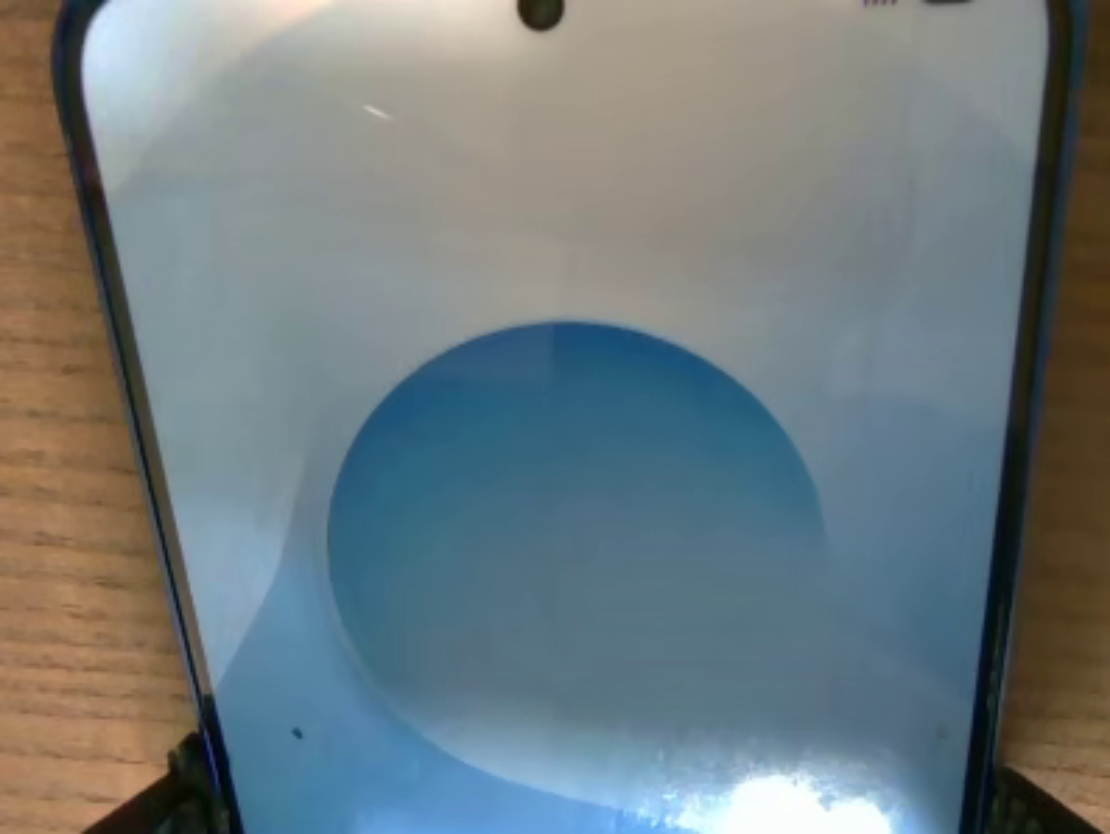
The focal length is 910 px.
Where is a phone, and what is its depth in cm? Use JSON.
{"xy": [577, 267], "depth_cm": 6.8}
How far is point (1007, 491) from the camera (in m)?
0.073
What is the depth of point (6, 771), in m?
0.100
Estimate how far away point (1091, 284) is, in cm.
7.7
